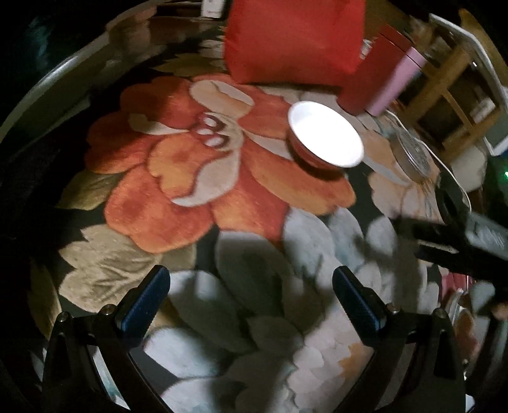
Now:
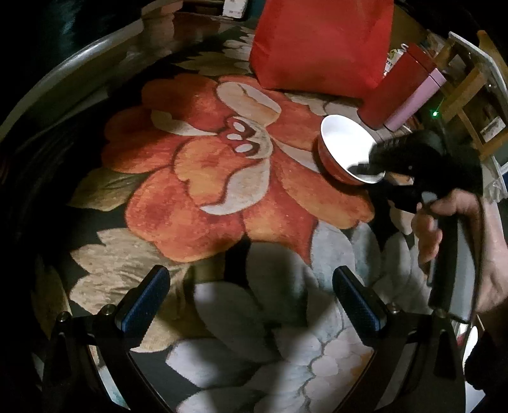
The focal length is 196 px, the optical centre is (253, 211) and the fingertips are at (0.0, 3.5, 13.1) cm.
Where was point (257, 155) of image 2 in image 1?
[227, 147]
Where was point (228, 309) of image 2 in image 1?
[201, 298]
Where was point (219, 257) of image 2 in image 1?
[190, 246]
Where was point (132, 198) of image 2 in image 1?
[110, 196]
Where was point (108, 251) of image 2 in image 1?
[91, 247]
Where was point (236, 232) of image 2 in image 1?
[206, 221]
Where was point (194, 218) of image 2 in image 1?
[166, 210]
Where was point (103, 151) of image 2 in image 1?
[85, 155]
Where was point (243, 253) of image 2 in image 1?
[213, 241]
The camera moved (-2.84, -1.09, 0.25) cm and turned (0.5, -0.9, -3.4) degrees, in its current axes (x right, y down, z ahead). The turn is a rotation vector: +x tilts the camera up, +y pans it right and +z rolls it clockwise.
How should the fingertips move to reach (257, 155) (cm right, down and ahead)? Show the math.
Match in image 1: (227, 147)
Lens distortion: small
With the camera's turn undone = (227, 147) rotated by (-0.5, 0.9, 3.4) degrees = (234, 148)
Shift in x = 234 - 257 = -23 px
Pixels from centre = 234 - 253 = -19 px
Depth = (focal length · move right - pixels from centre · move ahead) / shift = (196 · (-2.84) - (-19) · 0.25) / (-23) = (-556.64 - (-4.75)) / (-23) = -551.89 / (-23) = 24.0 cm
Right of the camera ≈ 0.5 cm
Down from the camera ≈ -7.1 cm
From the fingertips = (right, down, depth) - fingertips = (0.5, -7.1, 24.0) - (0.0, 3.5, 13.1) = (0.5, -10.6, 10.9) cm
Would the fingertips close on that exact spot? no
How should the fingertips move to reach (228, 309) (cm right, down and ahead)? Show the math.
Match in image 1: (201, 298)
Lens distortion: too large to triangulate
Depth by eye ≈ 16.3 cm
Right of the camera ≈ -2.3 cm
Down from the camera ≈ 8.9 cm
From the fingertips = (right, down, depth) - fingertips = (-2.3, 8.9, 16.3) - (0.0, 3.5, 13.1) = (-2.3, 5.4, 3.2) cm
Would the fingertips close on that exact spot? no
